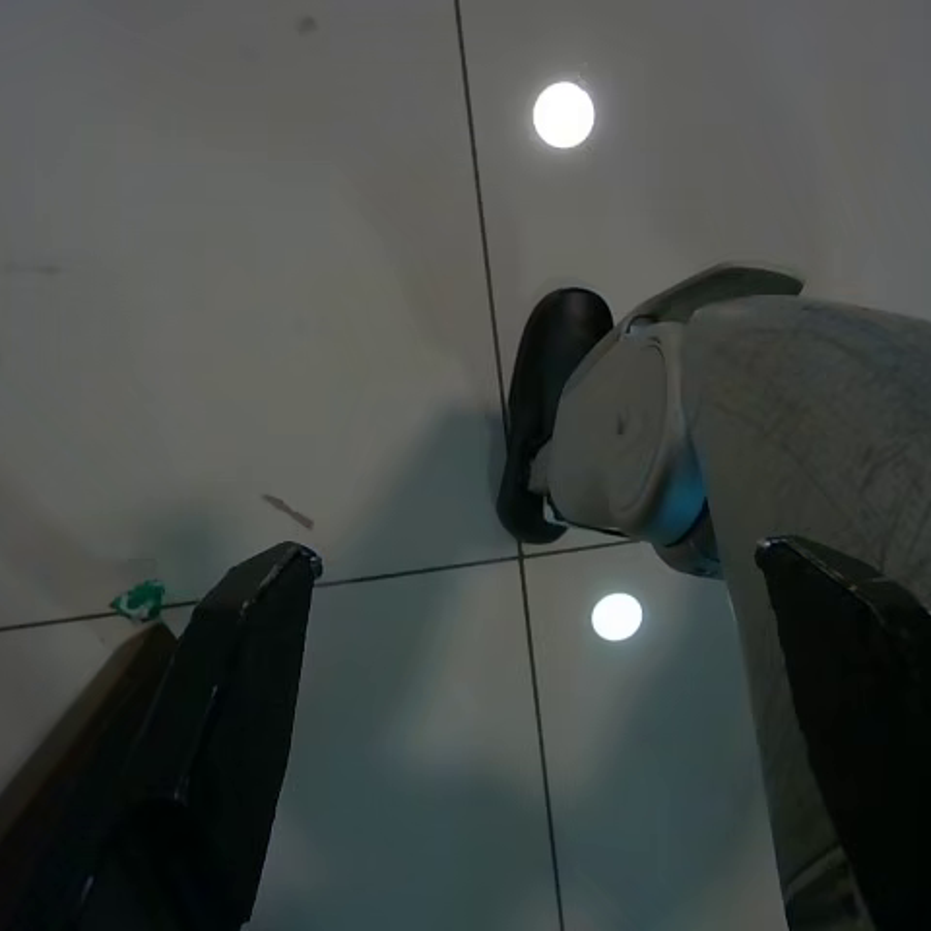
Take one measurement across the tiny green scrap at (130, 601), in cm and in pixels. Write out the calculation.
True size ≈ 3.8 cm
Edges: (111, 601), (161, 601)
Size in pixels = 161 − 111 = 50 px
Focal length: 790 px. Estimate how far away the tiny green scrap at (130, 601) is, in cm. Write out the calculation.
Depth = focal length × true size / size in pixels = 790 × 3.8 / 50 = 60.0 cm
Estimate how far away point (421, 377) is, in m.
0.595
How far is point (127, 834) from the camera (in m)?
0.064
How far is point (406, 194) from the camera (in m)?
0.574
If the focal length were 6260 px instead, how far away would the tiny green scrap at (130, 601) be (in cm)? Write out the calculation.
Depth = focal length × true size / size in pixels = 6260 × 3.8 / 50 = 475.8 cm
